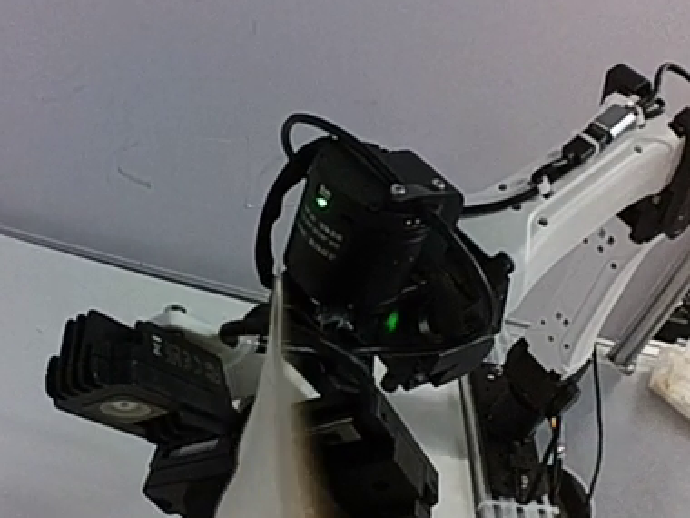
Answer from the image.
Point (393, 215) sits 9 inches from the camera.
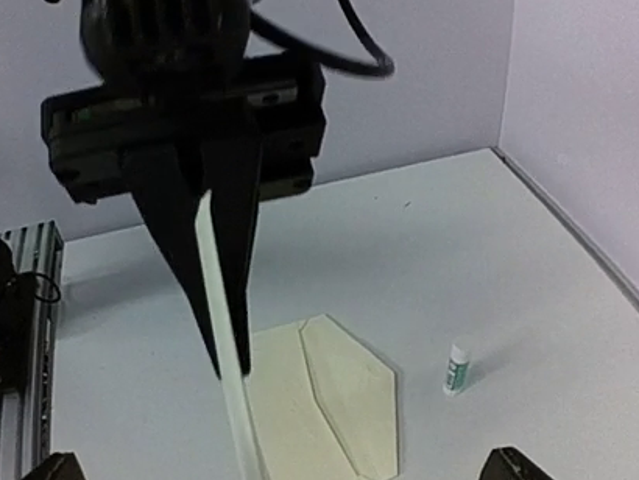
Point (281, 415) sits 21 inches from the camera.
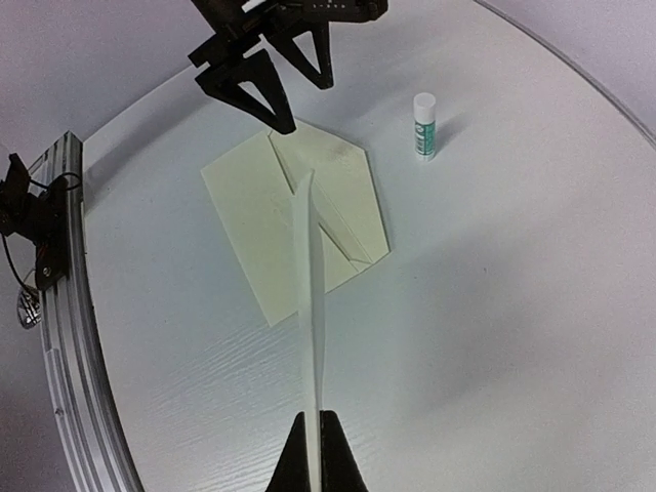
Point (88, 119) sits 20 inches from the camera.
